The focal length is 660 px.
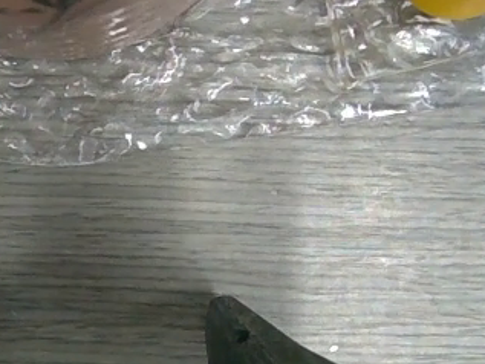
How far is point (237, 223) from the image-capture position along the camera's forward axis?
0.155 meters

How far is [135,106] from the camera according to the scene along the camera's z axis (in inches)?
5.90

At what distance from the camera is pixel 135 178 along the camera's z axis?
0.492 feet

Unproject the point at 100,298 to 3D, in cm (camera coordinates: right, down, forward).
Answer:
(-3.2, 2.7, 14.7)

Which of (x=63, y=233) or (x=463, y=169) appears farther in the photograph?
(x=463, y=169)

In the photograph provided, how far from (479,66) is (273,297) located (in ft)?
0.229

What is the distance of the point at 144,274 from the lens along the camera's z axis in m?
0.150

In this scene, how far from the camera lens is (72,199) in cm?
14.7

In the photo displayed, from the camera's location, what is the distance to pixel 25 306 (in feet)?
0.471

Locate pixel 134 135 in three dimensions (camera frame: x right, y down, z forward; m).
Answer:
(-0.025, -0.011, 0.149)

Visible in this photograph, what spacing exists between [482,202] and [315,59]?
0.168ft

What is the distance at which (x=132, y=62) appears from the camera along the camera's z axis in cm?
14.9

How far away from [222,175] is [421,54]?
52 mm

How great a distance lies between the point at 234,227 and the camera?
0.155 meters
